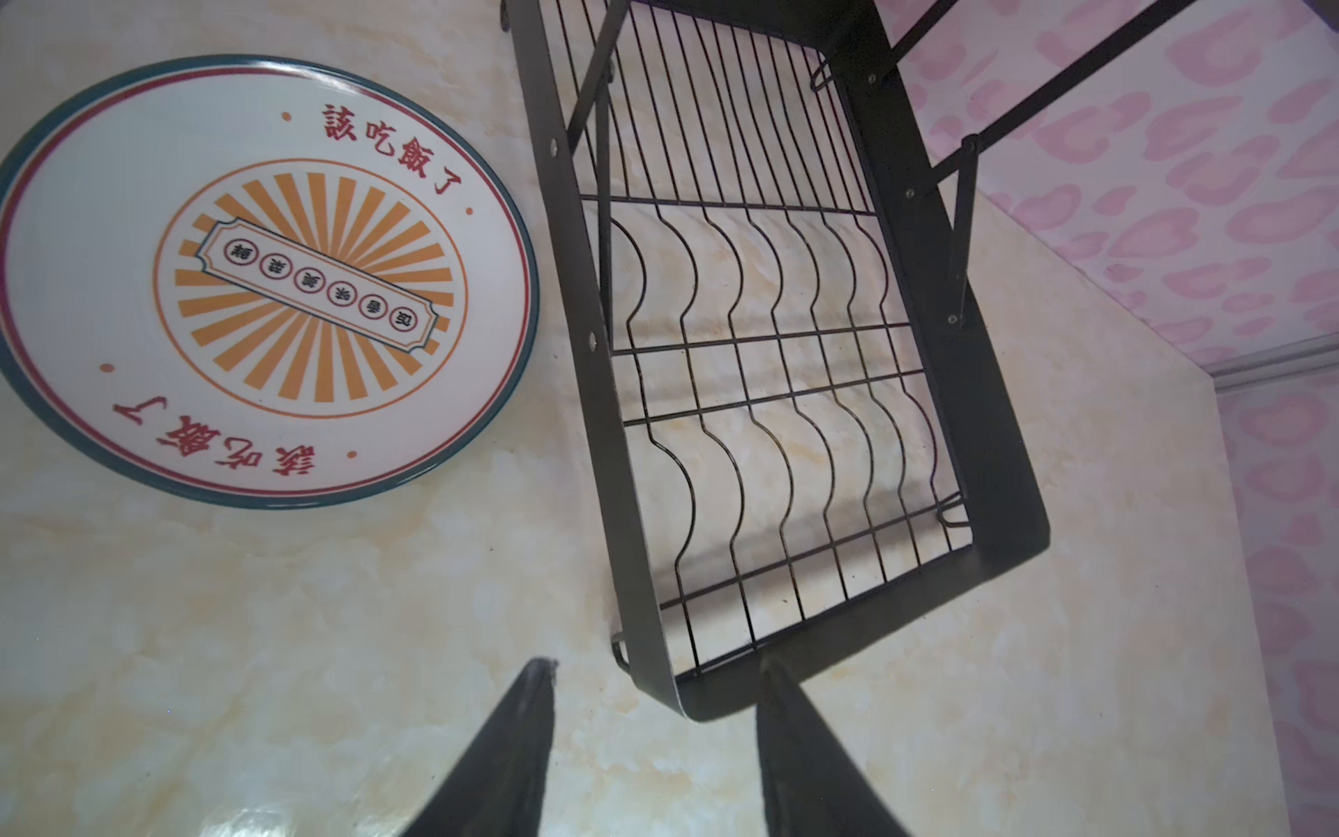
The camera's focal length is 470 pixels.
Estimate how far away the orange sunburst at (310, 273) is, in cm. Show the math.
Physical span ≈ 12.3 cm
Edge pixels: (310, 160), (310, 416)
Span in pixels = 416 - 160 = 256 px
Depth = focal length × physical span / span in pixels = 470 × 12.3 / 256 = 22.6 cm
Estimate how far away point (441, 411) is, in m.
0.23
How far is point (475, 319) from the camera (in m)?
0.25
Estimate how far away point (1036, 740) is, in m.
0.35
